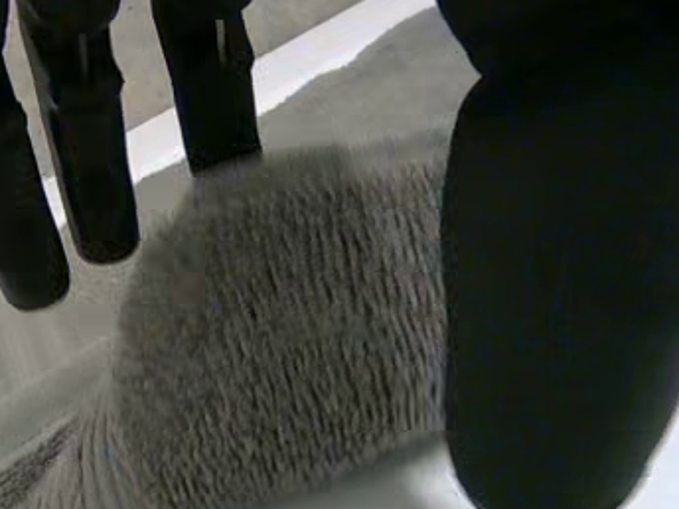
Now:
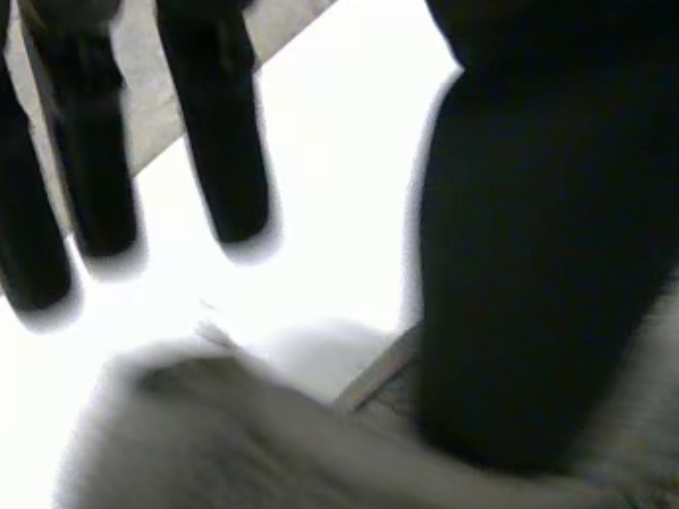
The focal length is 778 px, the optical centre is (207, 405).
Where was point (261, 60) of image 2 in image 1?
hidden
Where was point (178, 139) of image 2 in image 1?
hidden
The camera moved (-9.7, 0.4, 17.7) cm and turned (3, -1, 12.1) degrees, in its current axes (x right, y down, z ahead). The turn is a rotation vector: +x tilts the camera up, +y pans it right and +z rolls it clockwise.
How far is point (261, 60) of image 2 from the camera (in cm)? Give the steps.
Match in image 1: hidden, so can't triangulate
Depth by eye ≈ 54.0 cm
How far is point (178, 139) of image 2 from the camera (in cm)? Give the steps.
Match in image 1: hidden, so can't triangulate
Depth by eye ≈ 53.6 cm
